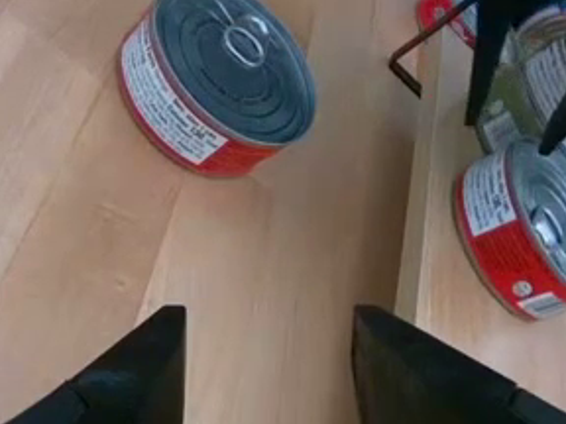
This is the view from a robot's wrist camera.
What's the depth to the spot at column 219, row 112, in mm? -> ~249 millimeters.
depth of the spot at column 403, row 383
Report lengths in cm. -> ~8.5 centimeters.
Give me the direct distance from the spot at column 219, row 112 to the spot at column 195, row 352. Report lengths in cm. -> ~9.2 centimeters.
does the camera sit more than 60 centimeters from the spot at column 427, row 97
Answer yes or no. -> No.
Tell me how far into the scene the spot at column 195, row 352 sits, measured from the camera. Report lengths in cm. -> ~23.2 centimeters.
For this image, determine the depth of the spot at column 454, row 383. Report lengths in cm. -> ~7.4 centimeters.
